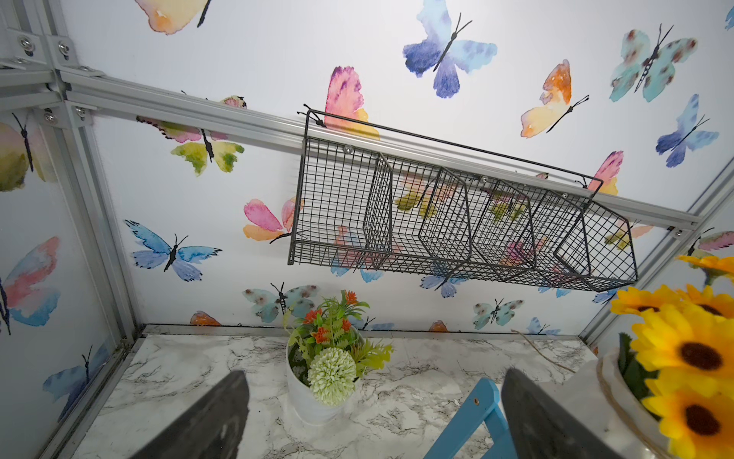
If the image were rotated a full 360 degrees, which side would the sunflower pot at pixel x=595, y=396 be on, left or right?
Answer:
right
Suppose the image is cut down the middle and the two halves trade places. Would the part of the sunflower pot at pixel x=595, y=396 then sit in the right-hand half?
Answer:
no
